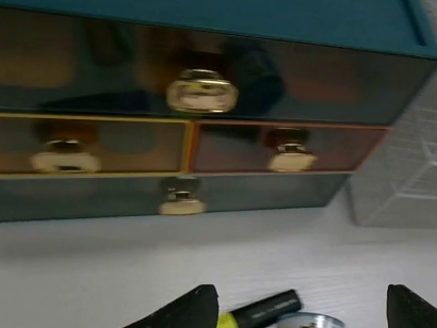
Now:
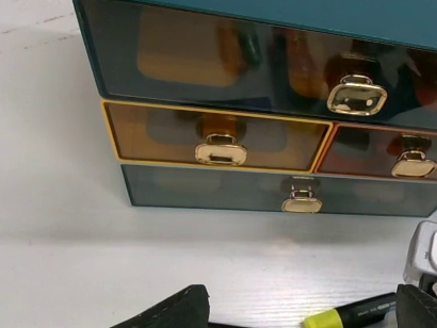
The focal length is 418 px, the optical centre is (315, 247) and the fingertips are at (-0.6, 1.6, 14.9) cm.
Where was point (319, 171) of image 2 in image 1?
[191, 171]
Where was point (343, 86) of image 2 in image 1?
[182, 83]
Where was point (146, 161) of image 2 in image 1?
out of view
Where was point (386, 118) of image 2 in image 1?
[252, 112]
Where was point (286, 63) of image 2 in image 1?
[130, 60]
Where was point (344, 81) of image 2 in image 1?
[183, 77]
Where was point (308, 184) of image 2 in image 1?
[186, 185]
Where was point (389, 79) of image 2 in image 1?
[241, 72]
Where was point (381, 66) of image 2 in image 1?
[230, 58]
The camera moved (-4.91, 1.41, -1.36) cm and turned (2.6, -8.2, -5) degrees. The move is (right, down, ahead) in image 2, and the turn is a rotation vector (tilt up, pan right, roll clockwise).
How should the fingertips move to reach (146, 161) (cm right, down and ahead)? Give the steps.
In image 1: out of view, so can't triangulate
Depth by eye ≈ 33.6 cm
Right of the camera = (x - centre x) × depth / focal length = (146 - 315) × 33.6 / 418 = -13.6 cm
Down from the camera = (y - centre y) × depth / focal length = (161 - 247) × 33.6 / 418 = -6.9 cm
Offset = (right, down, depth) - fingertips = (-13.6, -6.9, 33.6) - (-0.6, 1.6, 14.9) = (-13.0, -8.5, 18.7) cm
Would closing now pinch that exact spot? no
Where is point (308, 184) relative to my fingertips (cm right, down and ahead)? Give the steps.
In image 1: (186, 185)
Lens distortion: small
Without the rotation = (186, 185) rotated by (-2.6, 8.2, 5) degrees = (254, 198)
Disparity in x = 254 - 308 = -54 px
Pixels from centre = 254 - 315 = -61 px
Depth = (focal length × move right - pixels from centre × move ahead) / disparity = (418 × (-4.91) - (-61) × (-1.36)) / (-54) = (-2052.38 - 82.96) / (-54) = -2135.34 / (-54) = 39.5 cm
Right of the camera = (x - centre x) × depth / focal length = (308 - 315) × 39.5 / 418 = -0.7 cm
Down from the camera = (y - centre y) × depth / focal length = (184 - 247) × 39.5 / 418 = -6.0 cm
Offset = (right, down, depth) - fingertips = (-0.7, -6.0, 39.5) - (-0.6, 1.6, 14.9) = (-0.1, -7.6, 24.6) cm
Would closing now pinch that exact spot? no
